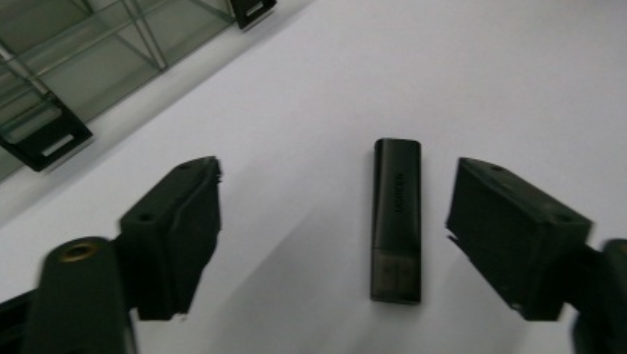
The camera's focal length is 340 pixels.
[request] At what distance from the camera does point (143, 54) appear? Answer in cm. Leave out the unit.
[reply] 15.6
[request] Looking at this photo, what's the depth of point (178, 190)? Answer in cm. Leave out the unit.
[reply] 7.6
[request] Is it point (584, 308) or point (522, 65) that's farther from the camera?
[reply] point (522, 65)
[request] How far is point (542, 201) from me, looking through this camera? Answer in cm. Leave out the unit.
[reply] 7.1
